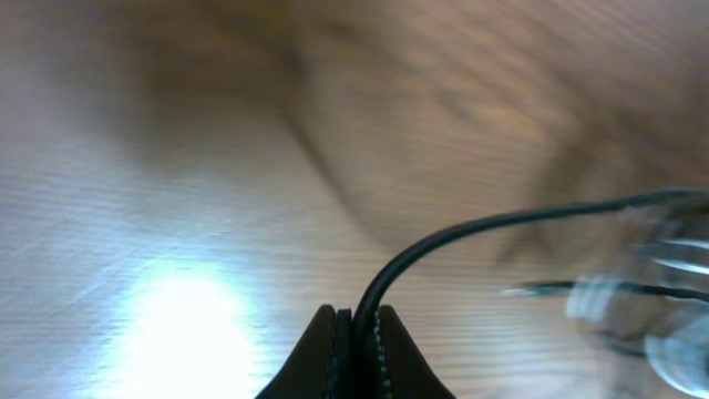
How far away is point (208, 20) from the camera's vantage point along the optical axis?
13.3 centimetres

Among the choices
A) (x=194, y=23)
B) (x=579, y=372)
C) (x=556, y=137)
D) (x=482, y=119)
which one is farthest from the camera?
(x=579, y=372)

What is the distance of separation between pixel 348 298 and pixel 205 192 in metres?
0.089

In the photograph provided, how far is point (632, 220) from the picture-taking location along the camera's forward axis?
0.294 m

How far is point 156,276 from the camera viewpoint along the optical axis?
145 millimetres

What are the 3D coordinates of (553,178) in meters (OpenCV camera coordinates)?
(0.131, -0.014, 0.238)

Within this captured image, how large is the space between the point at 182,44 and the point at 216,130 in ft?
0.106

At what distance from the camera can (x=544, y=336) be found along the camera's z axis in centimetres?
27.5

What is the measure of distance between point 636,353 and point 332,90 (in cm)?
39.8

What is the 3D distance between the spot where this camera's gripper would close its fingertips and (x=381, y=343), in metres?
0.023

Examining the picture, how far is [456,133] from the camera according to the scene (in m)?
0.195

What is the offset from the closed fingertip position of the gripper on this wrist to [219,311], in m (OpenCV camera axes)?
(-0.060, 0.016, 0.064)

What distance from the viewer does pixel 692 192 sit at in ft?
1.080

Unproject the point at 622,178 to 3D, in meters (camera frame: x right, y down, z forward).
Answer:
(0.204, -0.016, 0.274)

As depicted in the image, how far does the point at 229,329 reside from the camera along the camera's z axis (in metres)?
0.163

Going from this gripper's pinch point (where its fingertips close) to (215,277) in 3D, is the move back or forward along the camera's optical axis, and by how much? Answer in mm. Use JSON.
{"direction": "forward", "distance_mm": 60}

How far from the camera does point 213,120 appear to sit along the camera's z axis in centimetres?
14.1

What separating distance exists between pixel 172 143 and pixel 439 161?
12.8 centimetres

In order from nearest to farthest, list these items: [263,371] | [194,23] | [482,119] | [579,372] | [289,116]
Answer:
1. [194,23]
2. [289,116]
3. [263,371]
4. [482,119]
5. [579,372]

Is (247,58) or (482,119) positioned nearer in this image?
(247,58)

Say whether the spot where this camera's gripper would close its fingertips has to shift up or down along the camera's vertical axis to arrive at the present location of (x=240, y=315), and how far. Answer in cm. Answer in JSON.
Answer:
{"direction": "down", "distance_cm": 1.9}

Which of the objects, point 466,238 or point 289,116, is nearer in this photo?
point 289,116

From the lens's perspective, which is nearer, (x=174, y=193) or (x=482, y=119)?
(x=174, y=193)

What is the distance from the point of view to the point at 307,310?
179 millimetres

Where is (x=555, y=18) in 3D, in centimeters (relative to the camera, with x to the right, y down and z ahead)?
(11.5, -10.6, 20.7)

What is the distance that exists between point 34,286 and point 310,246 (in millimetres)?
104
